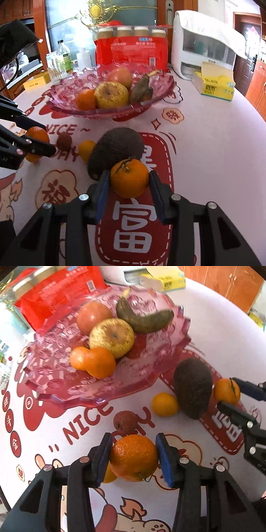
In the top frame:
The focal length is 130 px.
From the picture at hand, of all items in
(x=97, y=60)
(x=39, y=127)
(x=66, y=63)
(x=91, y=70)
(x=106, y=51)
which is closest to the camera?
(x=39, y=127)

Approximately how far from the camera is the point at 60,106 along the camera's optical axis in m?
0.20

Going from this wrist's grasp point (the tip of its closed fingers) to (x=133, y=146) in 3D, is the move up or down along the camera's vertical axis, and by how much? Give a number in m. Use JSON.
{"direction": "up", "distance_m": 0.029}

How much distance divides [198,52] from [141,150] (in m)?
0.43

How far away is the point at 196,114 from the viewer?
0.27 meters

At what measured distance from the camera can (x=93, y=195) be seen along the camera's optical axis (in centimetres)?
7.7

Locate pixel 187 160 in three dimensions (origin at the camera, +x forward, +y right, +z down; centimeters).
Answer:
(18.3, 8.8, 4.3)

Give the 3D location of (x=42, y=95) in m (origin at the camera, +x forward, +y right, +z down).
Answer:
(0.382, -0.352, -0.154)

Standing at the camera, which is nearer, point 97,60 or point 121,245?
point 121,245

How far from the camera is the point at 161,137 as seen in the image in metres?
0.22

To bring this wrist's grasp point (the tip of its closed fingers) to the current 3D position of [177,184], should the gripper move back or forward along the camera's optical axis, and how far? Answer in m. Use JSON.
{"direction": "forward", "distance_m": 0.028}

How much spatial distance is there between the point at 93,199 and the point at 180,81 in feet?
1.52

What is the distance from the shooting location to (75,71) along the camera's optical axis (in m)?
0.52

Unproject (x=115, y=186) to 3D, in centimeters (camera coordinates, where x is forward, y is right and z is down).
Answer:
(10.0, -1.5, 4.6)

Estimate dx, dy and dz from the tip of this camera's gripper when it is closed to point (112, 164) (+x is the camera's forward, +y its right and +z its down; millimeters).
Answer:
(9, -21, -10)

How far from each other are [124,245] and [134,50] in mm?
522

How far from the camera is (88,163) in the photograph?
14.3cm

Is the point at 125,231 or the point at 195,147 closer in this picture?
the point at 125,231

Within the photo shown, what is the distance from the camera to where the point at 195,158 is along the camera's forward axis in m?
0.18

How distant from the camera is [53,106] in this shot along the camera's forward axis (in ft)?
0.57

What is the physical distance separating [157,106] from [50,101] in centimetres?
22.8

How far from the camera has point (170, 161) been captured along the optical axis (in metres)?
0.18

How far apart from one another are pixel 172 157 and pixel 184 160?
2.1 centimetres

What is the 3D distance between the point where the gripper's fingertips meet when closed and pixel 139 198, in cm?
4.4

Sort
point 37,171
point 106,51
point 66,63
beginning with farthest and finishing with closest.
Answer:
point 66,63 → point 106,51 → point 37,171

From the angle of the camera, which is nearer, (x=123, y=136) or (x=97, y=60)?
(x=123, y=136)
